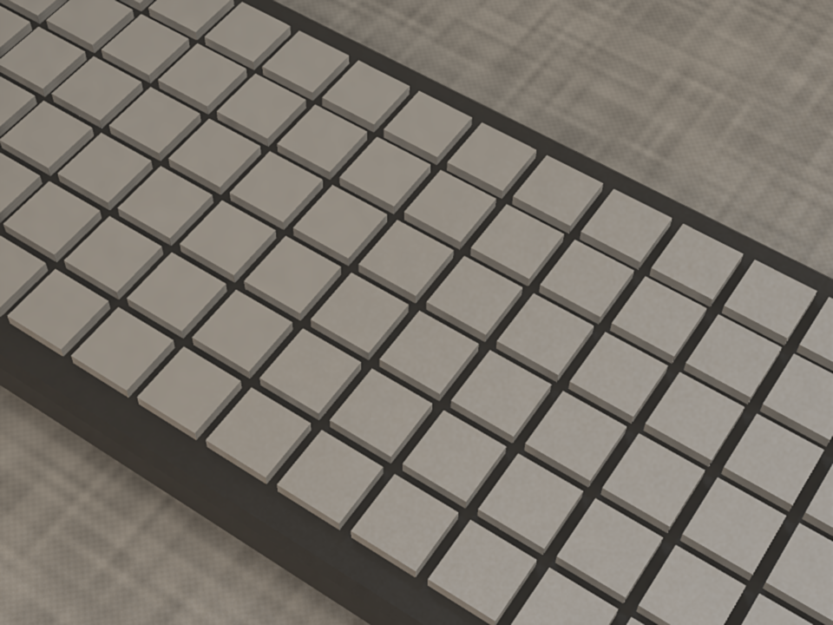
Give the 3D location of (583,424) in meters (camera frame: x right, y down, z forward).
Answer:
(0.036, 0.024, 0.309)

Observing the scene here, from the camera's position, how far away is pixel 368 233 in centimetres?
33.8

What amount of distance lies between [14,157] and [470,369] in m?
0.127

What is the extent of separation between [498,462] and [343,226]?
7.1 cm

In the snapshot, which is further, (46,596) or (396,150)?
(396,150)

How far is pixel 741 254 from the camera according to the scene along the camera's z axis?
337mm

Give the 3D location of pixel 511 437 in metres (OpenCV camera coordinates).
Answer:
(0.021, 0.027, 0.308)

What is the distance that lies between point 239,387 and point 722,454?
0.349ft

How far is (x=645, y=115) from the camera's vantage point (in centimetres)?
38.4

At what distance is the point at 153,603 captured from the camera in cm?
30.2

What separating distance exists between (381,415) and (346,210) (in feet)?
0.189

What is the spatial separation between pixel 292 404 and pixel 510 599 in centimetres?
6.5

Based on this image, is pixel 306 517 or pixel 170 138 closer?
pixel 306 517

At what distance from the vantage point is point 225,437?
0.306 metres

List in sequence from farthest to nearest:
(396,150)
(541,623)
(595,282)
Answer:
1. (396,150)
2. (595,282)
3. (541,623)

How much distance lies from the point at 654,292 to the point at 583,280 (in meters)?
0.017

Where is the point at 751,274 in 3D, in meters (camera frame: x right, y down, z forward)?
(0.078, -0.009, 0.333)

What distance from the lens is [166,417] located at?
1.016ft

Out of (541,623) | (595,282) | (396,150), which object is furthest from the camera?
(396,150)

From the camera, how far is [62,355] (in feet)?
1.050

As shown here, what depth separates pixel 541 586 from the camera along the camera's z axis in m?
0.288

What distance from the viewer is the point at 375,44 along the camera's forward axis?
39.8cm
